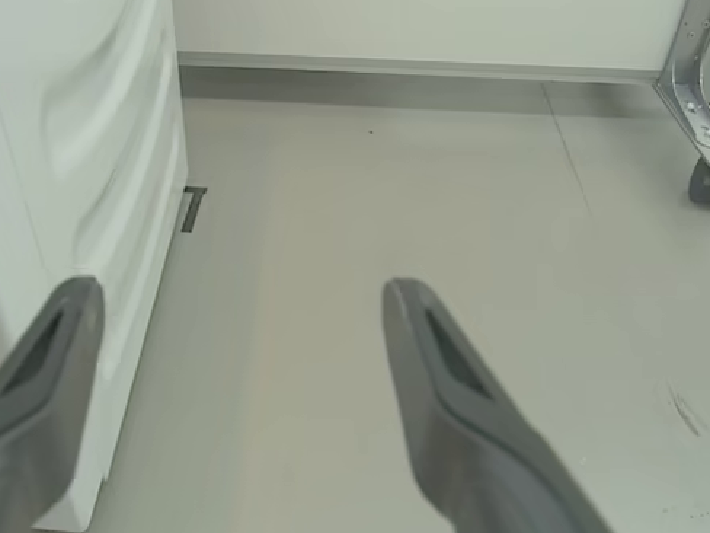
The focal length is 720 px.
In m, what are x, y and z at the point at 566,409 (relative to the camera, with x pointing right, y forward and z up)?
(0.172, 0.636, -0.120)

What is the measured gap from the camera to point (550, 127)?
999 millimetres

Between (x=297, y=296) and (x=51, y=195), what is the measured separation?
358 mm

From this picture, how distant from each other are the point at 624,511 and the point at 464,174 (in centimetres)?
45.3

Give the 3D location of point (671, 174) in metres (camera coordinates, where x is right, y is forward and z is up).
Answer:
(0.364, 0.924, 0.108)

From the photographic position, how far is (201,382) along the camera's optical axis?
62.7 cm

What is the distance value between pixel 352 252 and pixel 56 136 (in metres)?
0.422

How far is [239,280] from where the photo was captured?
0.733 m

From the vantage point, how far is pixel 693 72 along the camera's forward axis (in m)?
0.941

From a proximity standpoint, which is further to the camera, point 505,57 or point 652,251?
point 505,57

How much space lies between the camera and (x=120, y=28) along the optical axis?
0.526 metres

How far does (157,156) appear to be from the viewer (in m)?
0.675

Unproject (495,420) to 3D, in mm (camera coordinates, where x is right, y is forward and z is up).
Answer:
(16, 88, -18)

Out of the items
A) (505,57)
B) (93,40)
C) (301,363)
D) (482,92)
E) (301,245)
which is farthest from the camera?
(482,92)

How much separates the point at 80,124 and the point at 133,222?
0.135m

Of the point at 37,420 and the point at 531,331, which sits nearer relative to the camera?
the point at 37,420

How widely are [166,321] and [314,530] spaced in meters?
0.260

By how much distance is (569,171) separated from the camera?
36.08 inches

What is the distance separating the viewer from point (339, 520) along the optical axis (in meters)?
0.536

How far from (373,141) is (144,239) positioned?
0.420 metres

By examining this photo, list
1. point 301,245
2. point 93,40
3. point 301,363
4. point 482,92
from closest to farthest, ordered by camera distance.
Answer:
point 93,40 → point 301,363 → point 301,245 → point 482,92

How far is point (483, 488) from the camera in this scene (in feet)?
0.262
